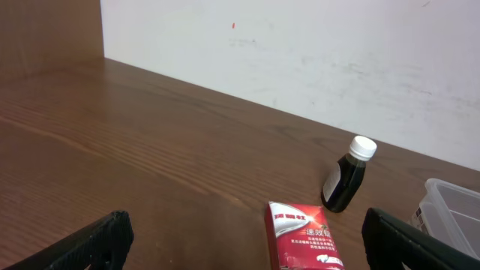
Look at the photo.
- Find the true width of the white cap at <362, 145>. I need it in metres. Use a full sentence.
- A grasp on the white cap at <362, 145> requires a jaw opening of about 0.029 m.
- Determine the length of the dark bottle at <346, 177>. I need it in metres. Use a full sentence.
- The span of the dark bottle at <346, 177> along its longest direction is 0.115 m.
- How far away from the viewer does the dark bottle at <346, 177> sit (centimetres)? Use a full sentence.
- From where the picture was taken, the dark bottle at <346, 177> is about 32.8 cm away.
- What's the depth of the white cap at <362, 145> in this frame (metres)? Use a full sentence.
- From the lens, the white cap at <362, 145> is about 0.308 m away.
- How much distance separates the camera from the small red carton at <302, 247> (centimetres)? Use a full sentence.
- In this image, the depth of the small red carton at <302, 247> is roughly 24.7 cm.
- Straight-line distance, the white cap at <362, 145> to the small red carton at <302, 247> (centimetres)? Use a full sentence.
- A straight line from the white cap at <362, 145> to the small red carton at <302, 247> would be 14.9 cm long.
